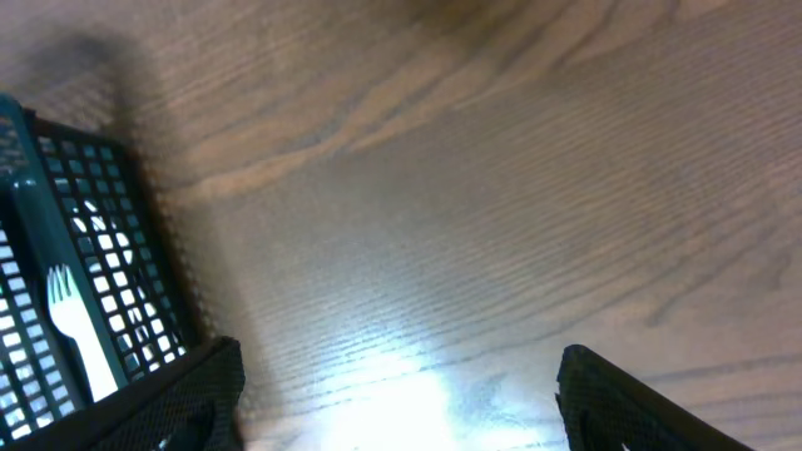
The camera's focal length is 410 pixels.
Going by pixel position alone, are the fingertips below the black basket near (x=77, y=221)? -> Yes.
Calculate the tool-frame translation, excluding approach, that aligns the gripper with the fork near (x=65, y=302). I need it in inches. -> The sideways and vertical offset from the gripper's axis to the fork near (x=65, y=302) is 9.7 in to the left and 4.1 in down.
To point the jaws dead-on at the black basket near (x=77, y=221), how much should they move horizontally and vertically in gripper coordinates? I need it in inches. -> It's 7.4 in to the left and 1.0 in down.
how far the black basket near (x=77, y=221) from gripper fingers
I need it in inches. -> 9.3 in in a straight line.
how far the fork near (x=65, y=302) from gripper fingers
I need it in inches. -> 12.5 in in a straight line.
